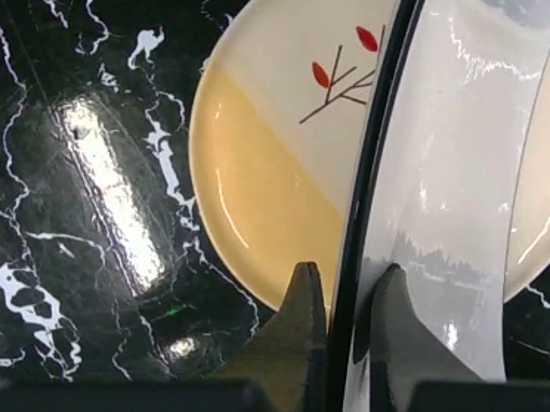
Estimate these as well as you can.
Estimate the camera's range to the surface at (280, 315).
approximately 4.3in
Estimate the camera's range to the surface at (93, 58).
approximately 11.2in
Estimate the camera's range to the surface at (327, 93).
approximately 11.1in
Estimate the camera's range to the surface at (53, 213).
approximately 12.2in
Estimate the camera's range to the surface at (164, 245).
approximately 12.4in
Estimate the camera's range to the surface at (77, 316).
approximately 13.0in
